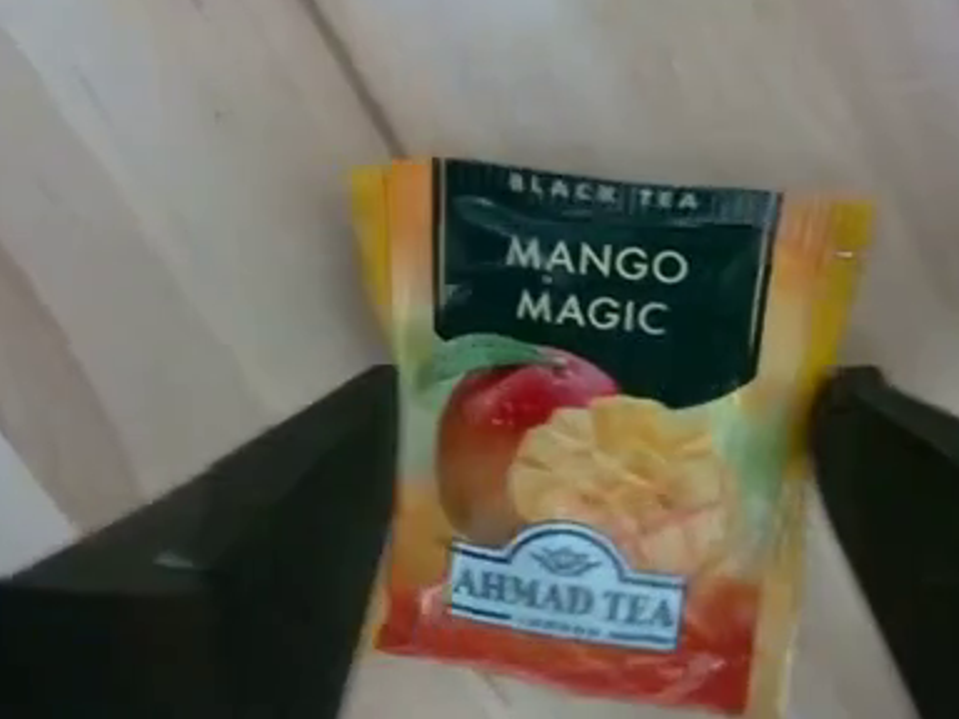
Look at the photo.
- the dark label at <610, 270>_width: 0.7 inches
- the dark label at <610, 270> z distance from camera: 3.2 inches
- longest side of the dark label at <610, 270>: 1.3 inches
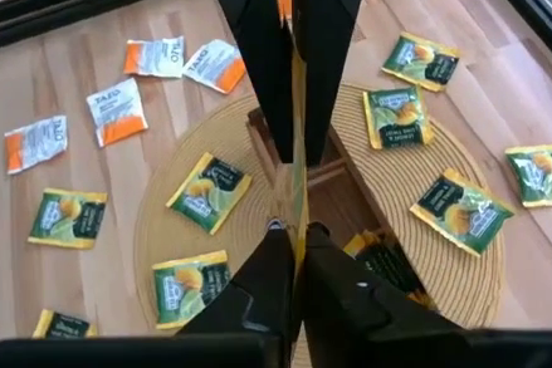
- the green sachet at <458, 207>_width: 2.8 inches
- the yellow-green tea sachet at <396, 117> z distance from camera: 17.8 inches
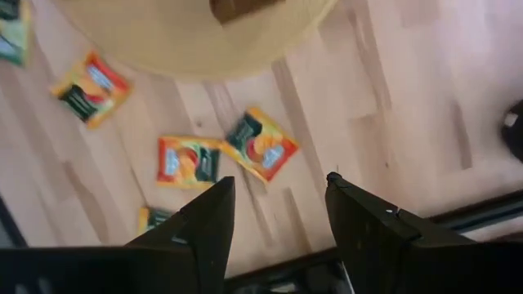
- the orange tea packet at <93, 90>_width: 2.5 inches
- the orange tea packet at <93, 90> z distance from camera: 12.3 inches
